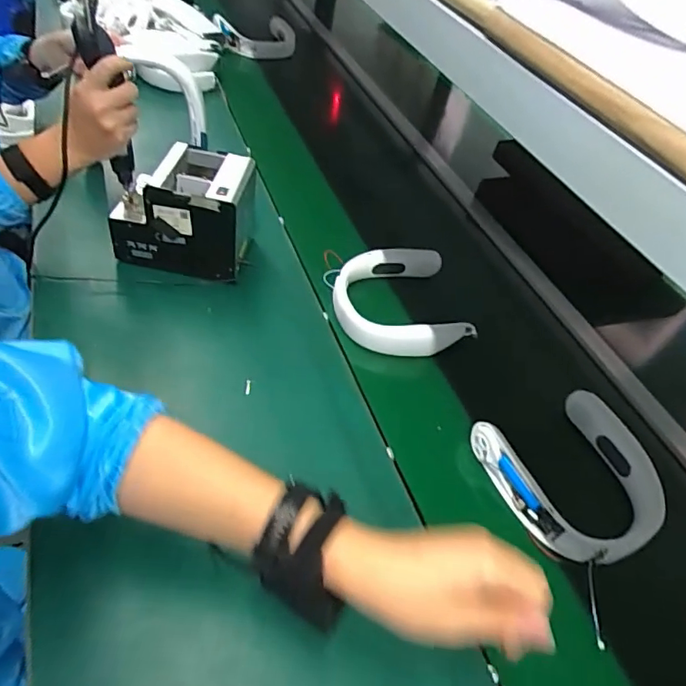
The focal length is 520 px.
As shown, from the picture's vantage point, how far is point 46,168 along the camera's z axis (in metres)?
0.702

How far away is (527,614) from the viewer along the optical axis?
364 millimetres

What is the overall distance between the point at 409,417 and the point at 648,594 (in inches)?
17.40

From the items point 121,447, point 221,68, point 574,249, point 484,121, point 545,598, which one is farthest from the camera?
point 484,121

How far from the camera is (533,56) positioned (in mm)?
335

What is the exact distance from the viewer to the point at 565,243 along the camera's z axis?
1133 millimetres

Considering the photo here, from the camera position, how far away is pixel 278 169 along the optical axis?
1.179 meters

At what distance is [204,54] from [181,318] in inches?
34.29

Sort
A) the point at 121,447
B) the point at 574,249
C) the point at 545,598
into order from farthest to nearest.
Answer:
the point at 574,249
the point at 121,447
the point at 545,598

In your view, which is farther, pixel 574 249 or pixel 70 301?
pixel 574 249

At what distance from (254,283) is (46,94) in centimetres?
59.7

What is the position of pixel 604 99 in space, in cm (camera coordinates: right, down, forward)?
(15.0, -14.0, 29.6)

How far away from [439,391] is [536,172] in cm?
58.4

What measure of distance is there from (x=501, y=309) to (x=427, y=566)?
3.401ft

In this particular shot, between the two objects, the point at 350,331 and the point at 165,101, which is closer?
the point at 350,331

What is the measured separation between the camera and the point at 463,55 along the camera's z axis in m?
0.410

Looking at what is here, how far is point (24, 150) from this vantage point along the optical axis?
67.3cm

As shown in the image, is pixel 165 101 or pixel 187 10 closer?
pixel 165 101

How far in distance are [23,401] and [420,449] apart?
503 mm

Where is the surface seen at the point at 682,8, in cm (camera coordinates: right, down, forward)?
(27.2, -26.8, 41.3)

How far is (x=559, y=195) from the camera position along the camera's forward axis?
1.062 meters

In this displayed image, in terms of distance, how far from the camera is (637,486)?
2.165 ft

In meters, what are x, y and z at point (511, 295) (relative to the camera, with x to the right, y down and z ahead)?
(0.428, -0.120, 1.306)
